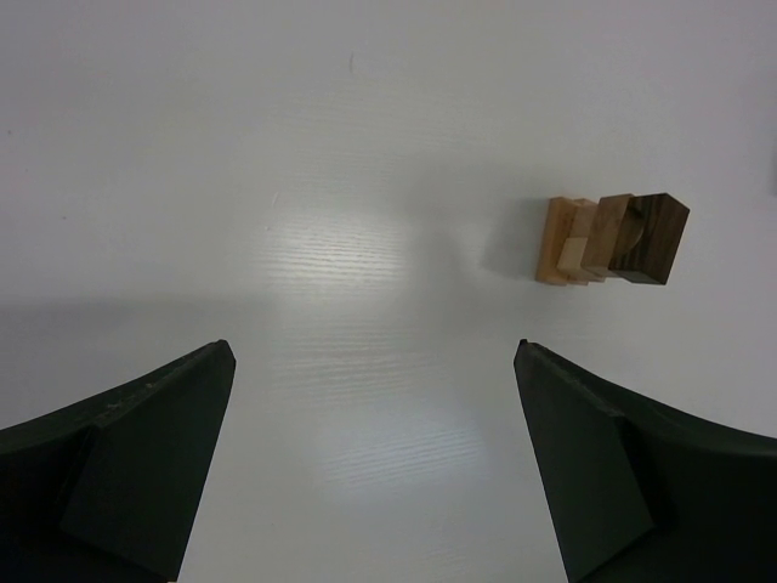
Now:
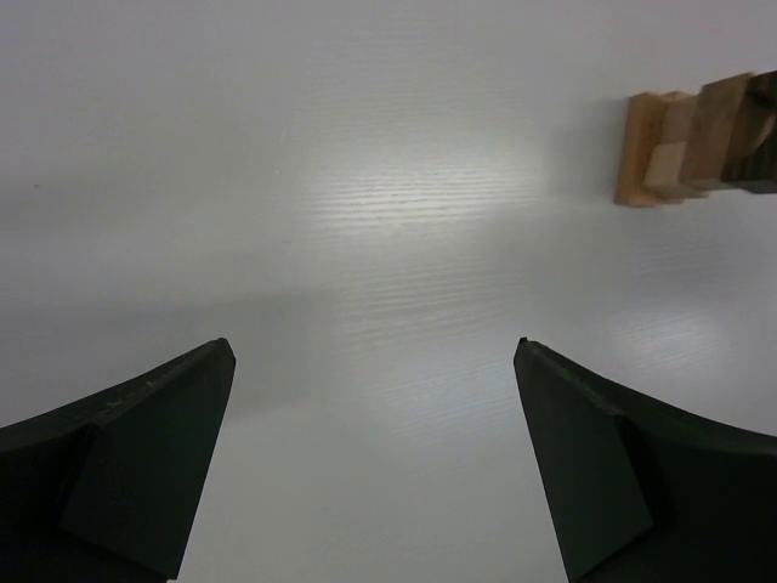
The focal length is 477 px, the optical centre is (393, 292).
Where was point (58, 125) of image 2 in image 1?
[90, 170]
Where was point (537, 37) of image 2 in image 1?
[480, 145]
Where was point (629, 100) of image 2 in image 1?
[549, 201]
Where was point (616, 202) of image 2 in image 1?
[536, 279]
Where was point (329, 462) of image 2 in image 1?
[279, 481]
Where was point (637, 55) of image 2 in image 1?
[556, 168]
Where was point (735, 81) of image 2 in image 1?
[621, 198]
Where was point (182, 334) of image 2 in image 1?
[165, 354]
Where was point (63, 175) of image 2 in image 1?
[86, 210]
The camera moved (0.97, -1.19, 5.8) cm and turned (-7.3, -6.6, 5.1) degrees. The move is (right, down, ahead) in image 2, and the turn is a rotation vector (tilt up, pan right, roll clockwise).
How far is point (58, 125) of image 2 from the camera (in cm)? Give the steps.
Match in image 1: (90, 170)
Lens distortion: small
With the camera's turn undone = (90, 170) rotated by (7.3, 6.6, -5.1) degrees = (141, 138)
Shift in x = 141 - 58 = 83 px
Pixels from centre = 141 - 393 = -252 px
Depth = (focal length * move right - pixels from centre * move ahead) / shift = (477 * 0.97 - (-252) * 5.8) / 83 = (462.69 - (-1461.6)) / 83 = 1924.29 / 83 = 23.2 cm
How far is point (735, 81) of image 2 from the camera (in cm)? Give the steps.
Match in image 1: (621, 198)
Lens distortion: small
With the camera's turn undone = (621, 198) rotated by (7.3, 6.6, -5.1) degrees = (690, 99)
Shift in x = 690 - 735 = -45 px
Pixels from centre = 690 - 393 = 297 px
Depth = (focal length * move right - pixels from centre * move ahead) / shift = (477 * 0.97 - 297 * 5.8) / (-45) = (462.69 - 1722.6) / (-45) = -1259.91 / (-45) = 28.0 cm
